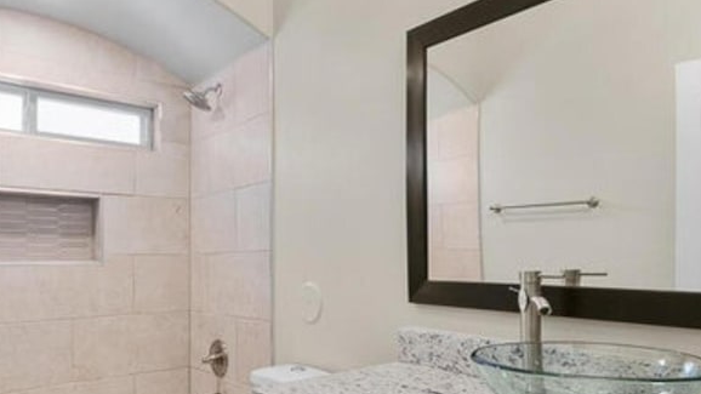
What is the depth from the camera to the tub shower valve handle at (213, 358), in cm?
278.7
